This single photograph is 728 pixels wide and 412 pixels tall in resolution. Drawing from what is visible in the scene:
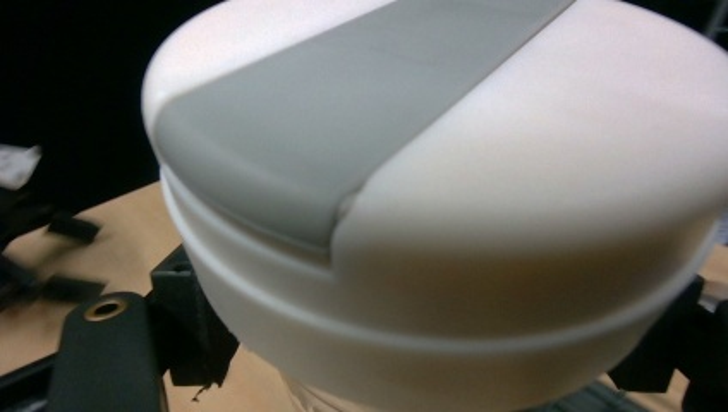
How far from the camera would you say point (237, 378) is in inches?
10.19

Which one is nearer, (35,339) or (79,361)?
(79,361)

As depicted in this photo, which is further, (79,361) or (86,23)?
(86,23)

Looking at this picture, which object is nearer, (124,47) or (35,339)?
(35,339)

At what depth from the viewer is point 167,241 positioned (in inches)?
15.61

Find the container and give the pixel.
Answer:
[447,213]

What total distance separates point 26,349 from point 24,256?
0.428 ft

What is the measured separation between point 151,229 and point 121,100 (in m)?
0.36

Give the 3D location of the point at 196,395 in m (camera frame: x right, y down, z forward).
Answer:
(-0.111, 0.127, 0.247)

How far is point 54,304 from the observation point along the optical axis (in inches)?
12.51

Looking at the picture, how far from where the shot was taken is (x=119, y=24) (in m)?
0.60

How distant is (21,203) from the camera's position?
33.6 centimetres

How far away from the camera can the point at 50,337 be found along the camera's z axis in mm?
292

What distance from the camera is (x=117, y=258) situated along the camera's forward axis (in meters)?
0.37

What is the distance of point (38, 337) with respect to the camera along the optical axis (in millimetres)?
293

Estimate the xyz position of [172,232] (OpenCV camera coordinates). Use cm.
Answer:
(-20.9, 3.0, 40.8)

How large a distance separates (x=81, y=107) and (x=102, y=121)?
0.03 meters

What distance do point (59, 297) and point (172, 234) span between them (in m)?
0.12
